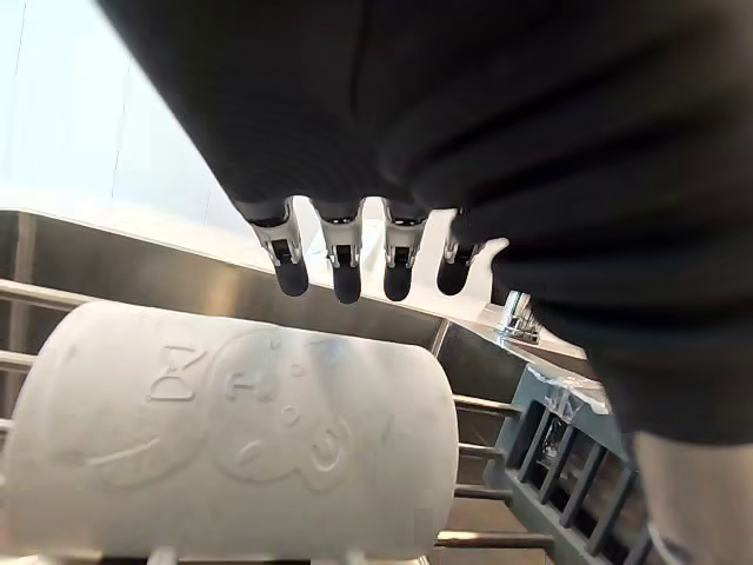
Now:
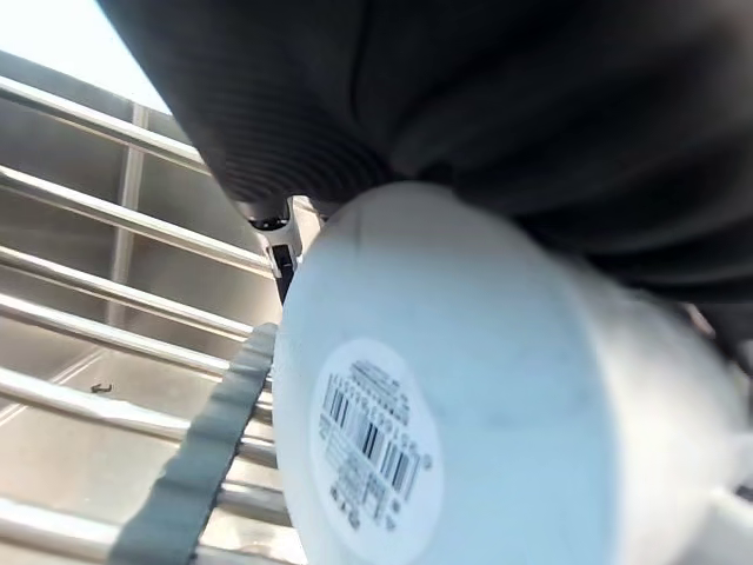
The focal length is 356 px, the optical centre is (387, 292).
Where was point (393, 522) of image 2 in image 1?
out of view
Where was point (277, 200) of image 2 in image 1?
on the gripper
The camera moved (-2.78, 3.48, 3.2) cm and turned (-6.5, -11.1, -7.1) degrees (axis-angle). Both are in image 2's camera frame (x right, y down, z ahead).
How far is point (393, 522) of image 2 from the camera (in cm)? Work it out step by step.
Same point in image 1: out of view, so can't triangulate
Depth by eye ~ 6.2 cm
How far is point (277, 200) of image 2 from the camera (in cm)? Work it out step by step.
Same point in image 1: it moves with the camera, so can't triangulate
Depth by eye ~ 9.4 cm
